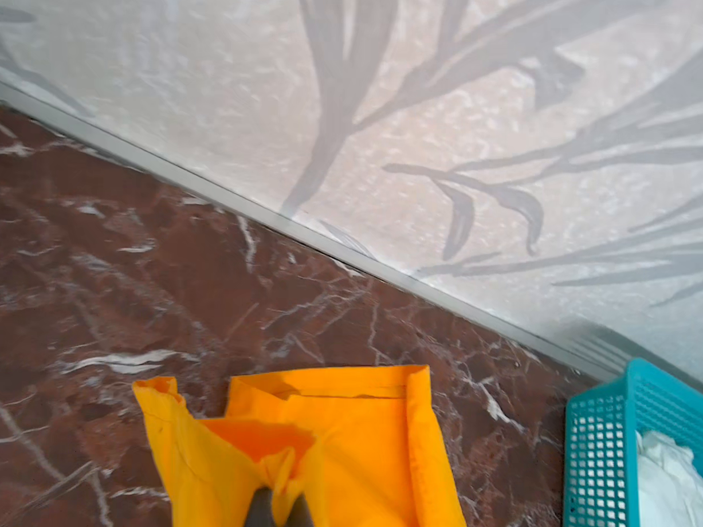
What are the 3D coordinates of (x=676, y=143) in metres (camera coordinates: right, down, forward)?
(0.246, -0.084, 0.353)

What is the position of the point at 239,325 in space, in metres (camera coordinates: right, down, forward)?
(-0.123, 0.063, 0.403)

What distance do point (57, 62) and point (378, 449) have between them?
1.652 feet

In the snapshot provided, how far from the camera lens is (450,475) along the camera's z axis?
0.450 m

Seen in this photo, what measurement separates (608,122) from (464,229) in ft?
0.533

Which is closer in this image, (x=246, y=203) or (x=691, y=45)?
(x=691, y=45)

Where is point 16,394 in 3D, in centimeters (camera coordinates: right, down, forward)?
(-28.8, 10.5, 28.1)

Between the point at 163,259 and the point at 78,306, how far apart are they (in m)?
0.092

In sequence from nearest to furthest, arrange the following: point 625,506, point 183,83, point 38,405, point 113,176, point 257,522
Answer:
point 257,522 → point 38,405 → point 183,83 → point 113,176 → point 625,506

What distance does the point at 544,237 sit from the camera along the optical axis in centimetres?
46.9

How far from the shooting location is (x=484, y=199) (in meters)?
0.434

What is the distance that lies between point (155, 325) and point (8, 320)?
4.96 inches

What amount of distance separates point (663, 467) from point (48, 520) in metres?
0.757

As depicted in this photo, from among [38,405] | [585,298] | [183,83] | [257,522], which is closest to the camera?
[257,522]

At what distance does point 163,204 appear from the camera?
1.325 ft

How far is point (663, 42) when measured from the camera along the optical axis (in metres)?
0.293

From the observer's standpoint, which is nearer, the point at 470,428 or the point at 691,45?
the point at 691,45

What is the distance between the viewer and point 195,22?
30.6 centimetres

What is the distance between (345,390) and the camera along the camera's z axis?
433mm

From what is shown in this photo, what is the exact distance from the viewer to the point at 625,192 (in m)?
0.401

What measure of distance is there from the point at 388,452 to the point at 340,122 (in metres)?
0.332

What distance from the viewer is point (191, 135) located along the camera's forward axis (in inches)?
16.00

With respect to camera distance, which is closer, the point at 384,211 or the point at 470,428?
the point at 384,211
